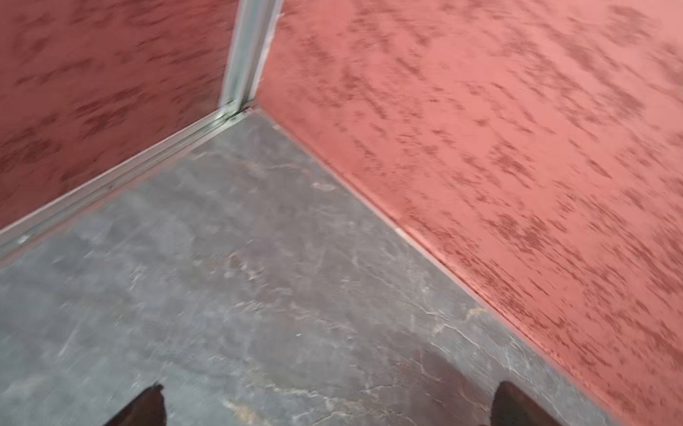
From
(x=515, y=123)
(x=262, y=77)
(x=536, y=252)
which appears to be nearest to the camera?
(x=515, y=123)

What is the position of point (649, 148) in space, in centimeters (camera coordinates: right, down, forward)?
(30.1, -5.9, 33.3)

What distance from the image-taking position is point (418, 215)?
505mm

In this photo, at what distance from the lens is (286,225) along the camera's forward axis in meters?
0.414

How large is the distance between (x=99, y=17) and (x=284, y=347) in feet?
1.057

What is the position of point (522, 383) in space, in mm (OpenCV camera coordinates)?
(246, 217, 456)

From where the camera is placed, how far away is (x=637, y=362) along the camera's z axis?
1.542ft

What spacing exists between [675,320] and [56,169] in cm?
72.1

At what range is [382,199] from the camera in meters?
0.519

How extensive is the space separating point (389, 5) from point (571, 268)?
382mm

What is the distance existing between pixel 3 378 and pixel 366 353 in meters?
0.311

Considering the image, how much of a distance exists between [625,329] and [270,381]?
467mm

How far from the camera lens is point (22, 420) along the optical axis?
0.224 m

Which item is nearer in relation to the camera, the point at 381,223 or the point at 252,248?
the point at 252,248

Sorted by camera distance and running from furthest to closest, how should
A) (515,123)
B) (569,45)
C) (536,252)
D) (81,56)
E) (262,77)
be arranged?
(262,77) > (536,252) > (515,123) > (569,45) > (81,56)

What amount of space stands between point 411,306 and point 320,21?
36.2 cm

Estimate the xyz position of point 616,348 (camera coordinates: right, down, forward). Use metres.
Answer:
(0.383, 0.178, 0.474)

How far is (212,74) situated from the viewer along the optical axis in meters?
0.456

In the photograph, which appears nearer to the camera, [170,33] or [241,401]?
[241,401]

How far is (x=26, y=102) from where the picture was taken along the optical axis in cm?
25.7

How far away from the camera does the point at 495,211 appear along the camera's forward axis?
0.445 metres

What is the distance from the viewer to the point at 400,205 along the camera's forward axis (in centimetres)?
51.0

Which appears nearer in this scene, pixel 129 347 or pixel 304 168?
pixel 129 347
